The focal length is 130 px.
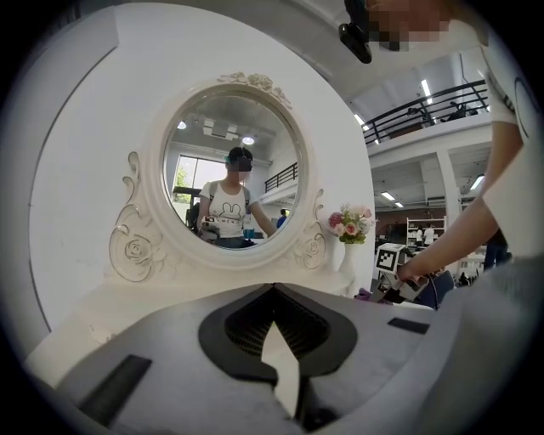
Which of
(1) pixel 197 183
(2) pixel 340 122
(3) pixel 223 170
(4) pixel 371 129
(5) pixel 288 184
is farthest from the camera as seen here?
(4) pixel 371 129

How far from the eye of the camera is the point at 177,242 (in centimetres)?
24.7

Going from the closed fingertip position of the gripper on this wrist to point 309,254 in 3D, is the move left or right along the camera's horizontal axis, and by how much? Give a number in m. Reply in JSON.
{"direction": "right", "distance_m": 0.124}

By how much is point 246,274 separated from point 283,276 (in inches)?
4.89

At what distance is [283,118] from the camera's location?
45.7 centimetres

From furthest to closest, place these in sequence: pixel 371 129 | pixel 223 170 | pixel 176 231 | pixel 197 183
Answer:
pixel 371 129
pixel 223 170
pixel 197 183
pixel 176 231

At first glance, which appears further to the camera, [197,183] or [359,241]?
[359,241]

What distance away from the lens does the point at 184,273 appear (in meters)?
0.259

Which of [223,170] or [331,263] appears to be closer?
[223,170]

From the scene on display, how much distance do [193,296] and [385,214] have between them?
614.3 centimetres

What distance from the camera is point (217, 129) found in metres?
0.348

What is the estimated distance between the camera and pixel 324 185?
0.506 metres

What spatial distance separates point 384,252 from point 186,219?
1.716 feet

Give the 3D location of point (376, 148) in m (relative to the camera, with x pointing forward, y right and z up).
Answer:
(2.146, 2.271, 1.531)

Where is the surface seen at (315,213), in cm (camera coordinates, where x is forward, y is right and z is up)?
(46.4, 16.2, 1.6)

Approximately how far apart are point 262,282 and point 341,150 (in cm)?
76.5

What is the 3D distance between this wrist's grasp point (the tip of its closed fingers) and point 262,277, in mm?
280

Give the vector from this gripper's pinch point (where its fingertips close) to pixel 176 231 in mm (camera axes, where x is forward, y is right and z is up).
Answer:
(137, -223, 23)

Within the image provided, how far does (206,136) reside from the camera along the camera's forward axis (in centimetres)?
33.1

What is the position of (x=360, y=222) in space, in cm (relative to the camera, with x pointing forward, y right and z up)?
(41.1, 32.0, -1.6)

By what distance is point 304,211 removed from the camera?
1.409 ft

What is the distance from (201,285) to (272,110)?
0.673 m

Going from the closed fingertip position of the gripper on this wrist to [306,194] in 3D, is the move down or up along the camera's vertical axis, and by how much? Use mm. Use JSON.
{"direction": "up", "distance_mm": 138}

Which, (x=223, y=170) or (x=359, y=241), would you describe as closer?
(x=223, y=170)

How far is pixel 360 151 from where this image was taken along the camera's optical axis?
81.2 centimetres

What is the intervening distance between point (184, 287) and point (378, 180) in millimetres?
4619

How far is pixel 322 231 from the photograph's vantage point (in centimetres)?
47.8
